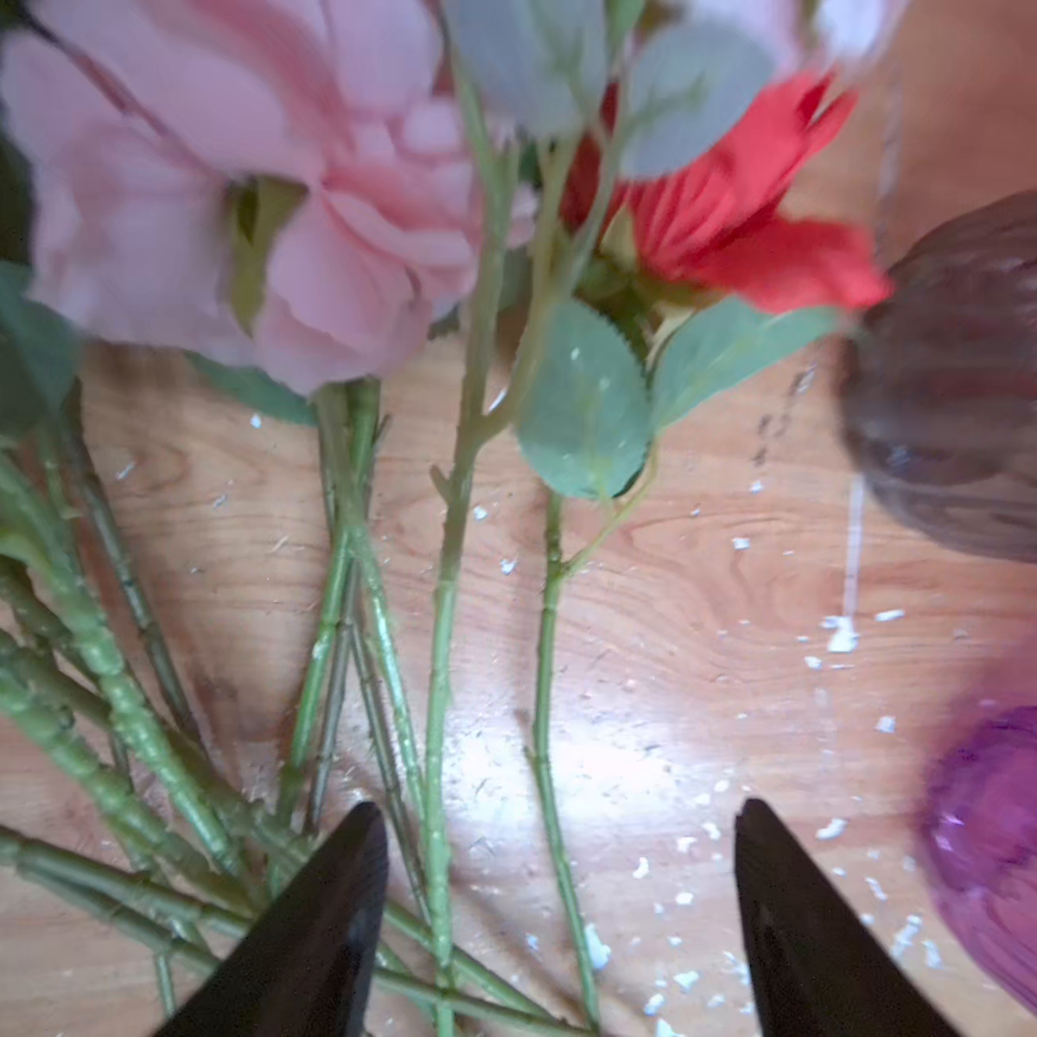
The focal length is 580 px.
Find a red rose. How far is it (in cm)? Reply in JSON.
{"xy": [712, 232], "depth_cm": 12.8}
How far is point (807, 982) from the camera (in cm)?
6.9
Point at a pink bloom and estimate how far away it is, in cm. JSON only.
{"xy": [176, 98], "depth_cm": 7.7}
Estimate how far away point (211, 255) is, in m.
0.098
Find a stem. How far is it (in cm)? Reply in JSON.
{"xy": [556, 577], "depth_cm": 16.8}
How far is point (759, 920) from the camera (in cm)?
8.3
